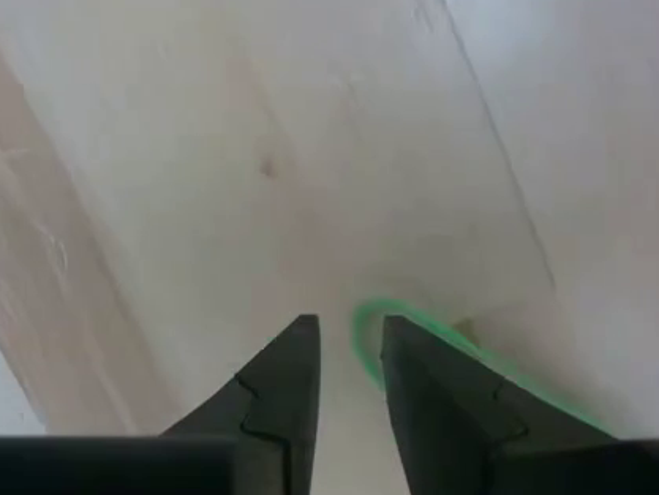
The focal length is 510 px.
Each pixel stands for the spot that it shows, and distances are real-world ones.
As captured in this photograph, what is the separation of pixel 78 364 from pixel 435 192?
10.1cm

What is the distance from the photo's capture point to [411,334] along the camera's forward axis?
9.5 cm

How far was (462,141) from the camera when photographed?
0.118 metres

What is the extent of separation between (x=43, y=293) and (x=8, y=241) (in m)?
0.016

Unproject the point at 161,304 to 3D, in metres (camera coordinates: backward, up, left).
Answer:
(-0.127, -0.014, 0.042)

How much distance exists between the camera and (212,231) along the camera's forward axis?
123mm

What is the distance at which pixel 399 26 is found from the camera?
0.113 metres

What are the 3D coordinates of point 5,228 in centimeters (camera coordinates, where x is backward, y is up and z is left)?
(-12.5, 0.5, 8.2)

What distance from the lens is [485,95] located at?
0.116m

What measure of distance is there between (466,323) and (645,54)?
0.070 meters

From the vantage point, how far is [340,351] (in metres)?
0.128

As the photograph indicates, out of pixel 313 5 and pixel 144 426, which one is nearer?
pixel 313 5

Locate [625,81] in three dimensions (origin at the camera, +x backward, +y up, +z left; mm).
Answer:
(-114, 36, -64)

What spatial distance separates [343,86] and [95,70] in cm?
5.8

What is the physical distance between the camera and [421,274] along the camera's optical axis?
0.124 meters

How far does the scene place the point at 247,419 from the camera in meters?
0.063

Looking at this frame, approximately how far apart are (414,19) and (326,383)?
0.088 meters

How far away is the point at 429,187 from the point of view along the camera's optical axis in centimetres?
12.0

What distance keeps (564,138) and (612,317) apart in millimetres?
44

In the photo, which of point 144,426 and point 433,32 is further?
point 144,426

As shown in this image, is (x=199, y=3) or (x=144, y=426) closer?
(x=199, y=3)
